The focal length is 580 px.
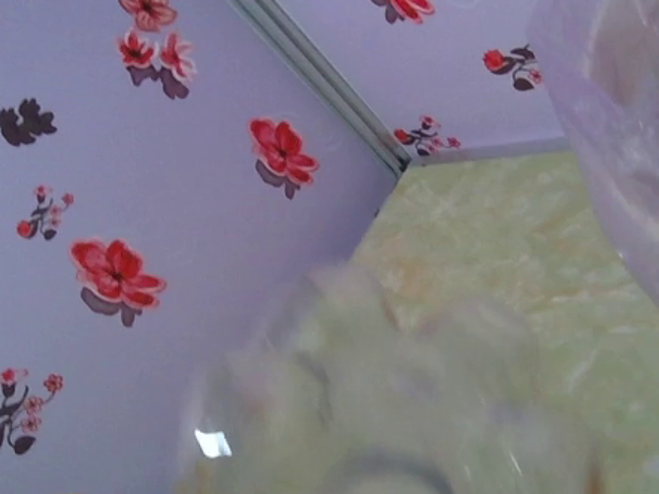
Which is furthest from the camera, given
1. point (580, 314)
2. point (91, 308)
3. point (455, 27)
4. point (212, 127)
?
point (212, 127)

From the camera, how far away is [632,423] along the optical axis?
391mm

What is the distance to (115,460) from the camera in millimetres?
712

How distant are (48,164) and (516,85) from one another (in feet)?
1.73

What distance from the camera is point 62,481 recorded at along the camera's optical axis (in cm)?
68.0

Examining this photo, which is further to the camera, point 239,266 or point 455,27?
point 239,266

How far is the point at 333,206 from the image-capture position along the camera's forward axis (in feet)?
2.85

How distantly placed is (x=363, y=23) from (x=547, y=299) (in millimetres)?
404

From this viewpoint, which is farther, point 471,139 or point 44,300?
point 471,139

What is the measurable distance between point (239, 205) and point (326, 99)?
19.7cm

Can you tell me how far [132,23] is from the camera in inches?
28.00

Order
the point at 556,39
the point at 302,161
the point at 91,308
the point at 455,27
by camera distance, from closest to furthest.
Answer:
the point at 556,39
the point at 455,27
the point at 91,308
the point at 302,161

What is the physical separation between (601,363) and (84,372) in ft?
1.86

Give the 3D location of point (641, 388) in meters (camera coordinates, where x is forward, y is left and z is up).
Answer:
(0.403, -0.228, -0.103)

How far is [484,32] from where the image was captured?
2.027 ft

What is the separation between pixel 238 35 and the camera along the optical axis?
0.78m

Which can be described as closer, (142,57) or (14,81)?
(14,81)

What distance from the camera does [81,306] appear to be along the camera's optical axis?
690 mm

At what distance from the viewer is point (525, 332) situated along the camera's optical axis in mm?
512

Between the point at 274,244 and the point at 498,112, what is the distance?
1.122ft

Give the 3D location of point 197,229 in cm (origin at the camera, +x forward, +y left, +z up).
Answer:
(76.1, 16.8, 2.2)

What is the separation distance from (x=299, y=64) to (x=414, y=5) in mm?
212

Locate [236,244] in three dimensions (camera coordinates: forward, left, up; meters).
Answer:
(0.791, 0.123, 0.003)
